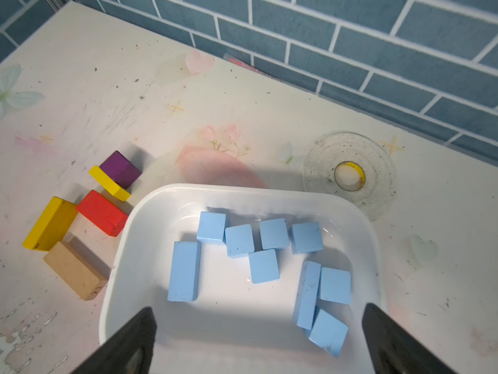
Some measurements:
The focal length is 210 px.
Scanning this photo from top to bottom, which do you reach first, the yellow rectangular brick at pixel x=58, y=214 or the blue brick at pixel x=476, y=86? The blue brick
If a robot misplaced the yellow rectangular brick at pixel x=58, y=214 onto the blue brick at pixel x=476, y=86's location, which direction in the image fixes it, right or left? Left
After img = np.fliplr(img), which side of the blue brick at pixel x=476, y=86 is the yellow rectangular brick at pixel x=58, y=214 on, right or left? Right
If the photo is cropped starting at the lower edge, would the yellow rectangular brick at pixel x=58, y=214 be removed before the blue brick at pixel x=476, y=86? Yes
